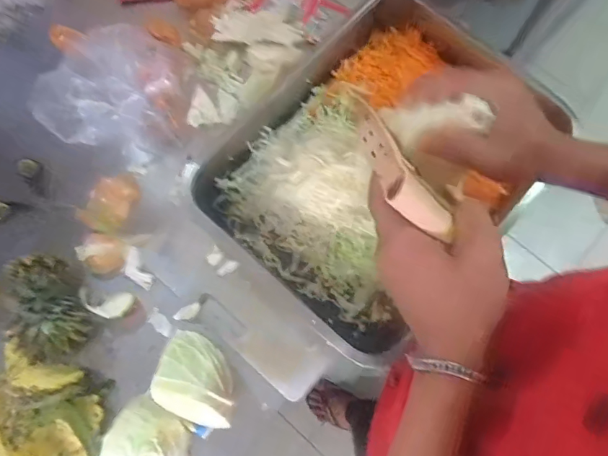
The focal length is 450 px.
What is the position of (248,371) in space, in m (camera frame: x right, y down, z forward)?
(-0.070, 0.180, 0.572)

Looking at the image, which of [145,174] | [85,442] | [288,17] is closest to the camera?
[85,442]

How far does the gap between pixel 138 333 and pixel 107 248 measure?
0.401 ft

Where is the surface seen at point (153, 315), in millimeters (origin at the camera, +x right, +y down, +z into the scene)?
(-192, 112, 582)

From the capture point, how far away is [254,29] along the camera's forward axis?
685 mm

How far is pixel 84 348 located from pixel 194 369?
16.5cm

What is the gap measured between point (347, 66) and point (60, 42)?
16.74 inches

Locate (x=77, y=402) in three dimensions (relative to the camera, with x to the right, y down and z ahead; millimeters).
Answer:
(-264, 204, 531)

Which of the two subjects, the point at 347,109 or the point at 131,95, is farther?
the point at 347,109

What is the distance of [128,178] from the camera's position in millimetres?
628

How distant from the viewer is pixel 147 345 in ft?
1.88

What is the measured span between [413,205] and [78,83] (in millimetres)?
458

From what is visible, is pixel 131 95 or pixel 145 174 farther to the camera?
pixel 145 174

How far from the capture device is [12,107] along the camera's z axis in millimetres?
711

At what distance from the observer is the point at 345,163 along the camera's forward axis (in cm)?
53.7

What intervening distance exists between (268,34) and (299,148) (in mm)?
223

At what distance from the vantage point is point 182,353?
50.0 cm

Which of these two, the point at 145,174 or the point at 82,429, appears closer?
the point at 82,429

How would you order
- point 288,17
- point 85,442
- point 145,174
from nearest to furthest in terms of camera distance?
1. point 85,442
2. point 145,174
3. point 288,17

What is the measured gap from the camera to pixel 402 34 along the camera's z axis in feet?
2.17

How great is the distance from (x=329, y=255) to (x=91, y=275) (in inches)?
12.10

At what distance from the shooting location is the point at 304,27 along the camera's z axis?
0.71m

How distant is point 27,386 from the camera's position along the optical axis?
51.0 cm
